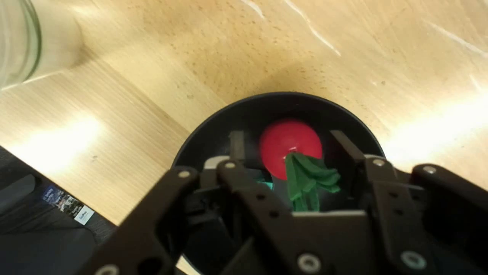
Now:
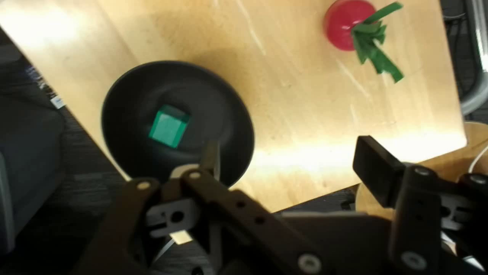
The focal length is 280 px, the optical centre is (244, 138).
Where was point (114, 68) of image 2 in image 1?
[155, 145]
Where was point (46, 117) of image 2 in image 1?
[74, 237]
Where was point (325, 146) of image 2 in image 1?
[455, 141]
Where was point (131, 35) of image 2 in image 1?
[166, 96]
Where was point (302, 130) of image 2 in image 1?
[418, 131]
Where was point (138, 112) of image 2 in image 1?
hidden
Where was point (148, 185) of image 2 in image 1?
on the gripper
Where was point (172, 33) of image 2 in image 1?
[215, 75]
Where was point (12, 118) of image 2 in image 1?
[40, 253]
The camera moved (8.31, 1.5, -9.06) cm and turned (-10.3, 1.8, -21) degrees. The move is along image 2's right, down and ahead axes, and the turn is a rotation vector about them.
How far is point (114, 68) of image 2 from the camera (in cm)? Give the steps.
Same point in image 1: (155, 145)
Lens distortion: small
Without the rotation = (155, 145) rotated by (10.3, -1.8, 21) degrees = (156, 60)
Disparity in x = 156 - 114 = 42 px
Pixels from centre = 156 - 244 = -88 px
Depth = (focal length × move right - pixels from centre × move ahead) / disparity = (280 × 8.31 - (-88) × (-9.06)) / 42 = (2326.8 - 797.28) / 42 = 1529.52 / 42 = 36.4 cm
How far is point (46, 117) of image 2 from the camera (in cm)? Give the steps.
Same point in image 1: (74, 237)
Lens distortion: small
Without the rotation = (74, 237) rotated by (10.3, -1.8, 21) degrees = (51, 118)
Disparity in x = 51 - 46 = 5 px, too small to triangulate
Depth by eye ≈ 117.2 cm
